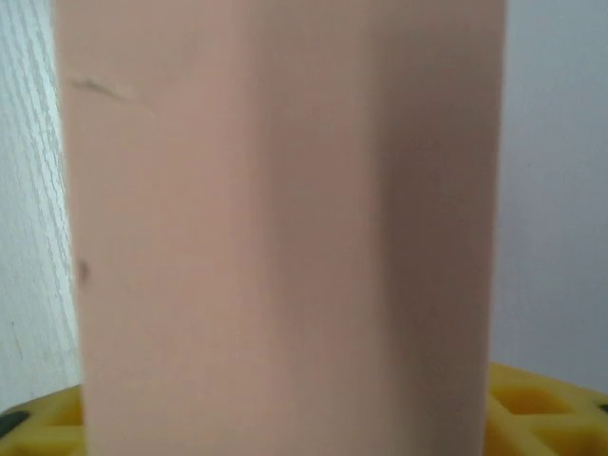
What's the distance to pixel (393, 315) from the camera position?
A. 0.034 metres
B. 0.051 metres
B.
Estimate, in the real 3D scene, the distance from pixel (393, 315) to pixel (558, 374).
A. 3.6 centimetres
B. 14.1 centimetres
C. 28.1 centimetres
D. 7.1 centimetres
B.
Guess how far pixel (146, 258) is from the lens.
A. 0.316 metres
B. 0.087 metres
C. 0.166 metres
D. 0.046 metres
D.
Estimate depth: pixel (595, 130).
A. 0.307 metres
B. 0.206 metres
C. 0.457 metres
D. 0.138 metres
D.
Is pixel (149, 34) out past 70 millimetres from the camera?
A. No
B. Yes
A.
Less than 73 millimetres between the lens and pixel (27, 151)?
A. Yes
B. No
B.
